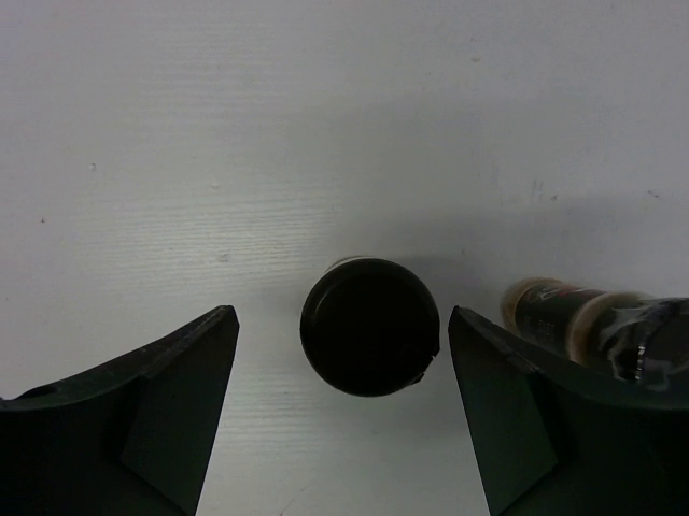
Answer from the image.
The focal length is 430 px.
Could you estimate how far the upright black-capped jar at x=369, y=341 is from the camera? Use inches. 4.7 in
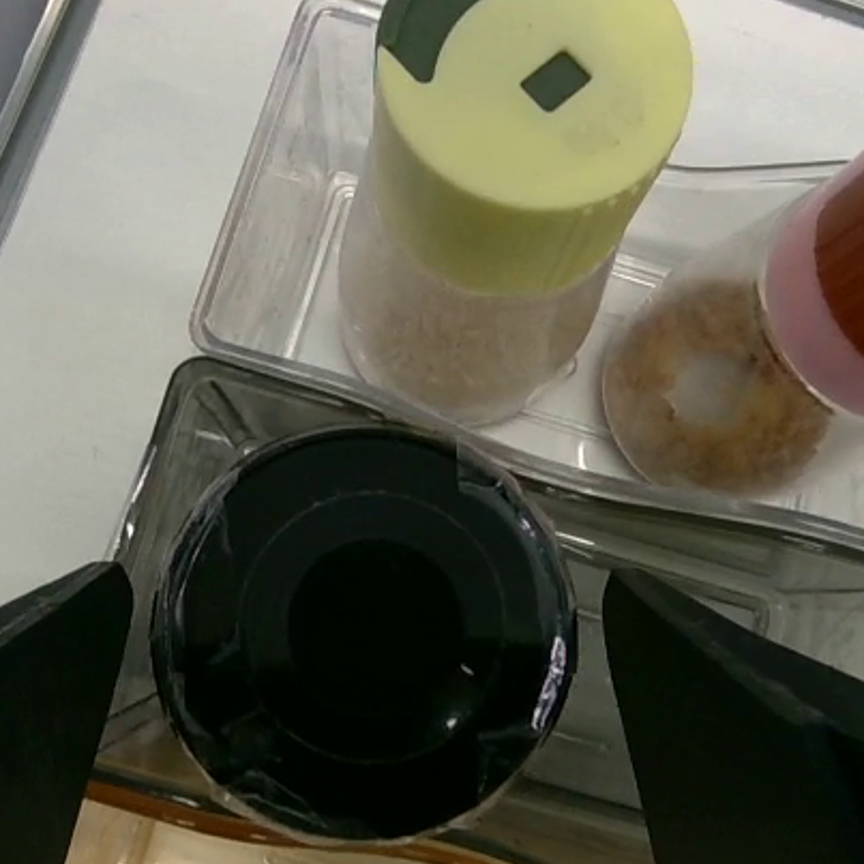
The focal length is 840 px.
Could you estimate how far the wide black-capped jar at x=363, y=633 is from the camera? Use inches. 4.3 in
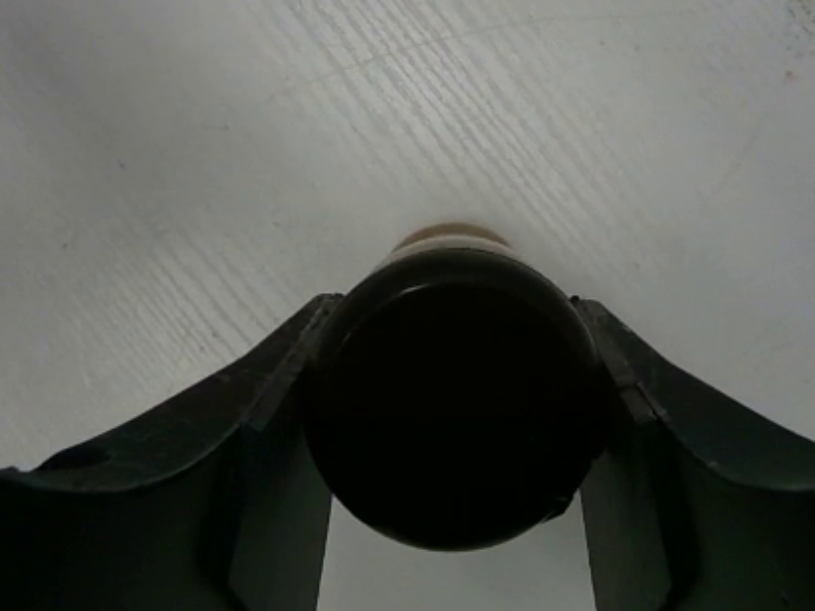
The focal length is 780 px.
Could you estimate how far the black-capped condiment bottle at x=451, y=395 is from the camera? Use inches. 4.1 in
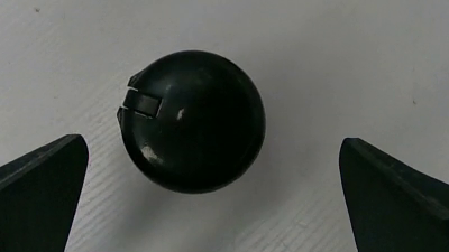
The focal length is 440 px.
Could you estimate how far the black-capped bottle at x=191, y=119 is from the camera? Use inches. 4.7 in
